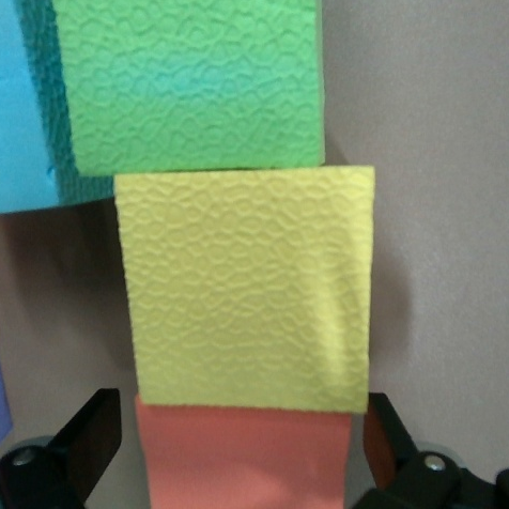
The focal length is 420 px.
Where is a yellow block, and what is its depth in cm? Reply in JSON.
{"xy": [248, 262], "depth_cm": 9.6}
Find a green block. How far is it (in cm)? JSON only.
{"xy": [188, 81], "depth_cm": 9.1}
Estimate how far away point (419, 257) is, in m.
0.15
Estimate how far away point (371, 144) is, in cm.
14.6
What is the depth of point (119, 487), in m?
0.19
